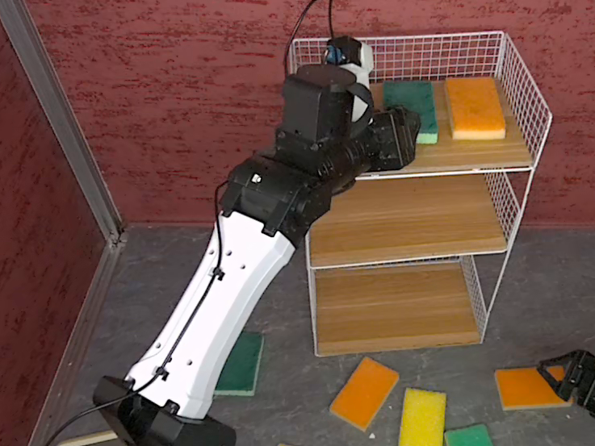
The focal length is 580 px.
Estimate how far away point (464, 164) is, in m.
0.738
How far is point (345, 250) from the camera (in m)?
0.869
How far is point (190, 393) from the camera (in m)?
0.493
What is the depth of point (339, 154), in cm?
59.7
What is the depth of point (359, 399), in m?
0.973
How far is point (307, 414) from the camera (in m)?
0.972
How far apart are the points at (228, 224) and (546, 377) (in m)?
0.476
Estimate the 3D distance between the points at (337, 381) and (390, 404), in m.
0.101
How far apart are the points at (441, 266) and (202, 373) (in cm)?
73.3
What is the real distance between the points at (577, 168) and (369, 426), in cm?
64.4
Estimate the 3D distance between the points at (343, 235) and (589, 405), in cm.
42.0
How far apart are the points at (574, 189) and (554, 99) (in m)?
0.231
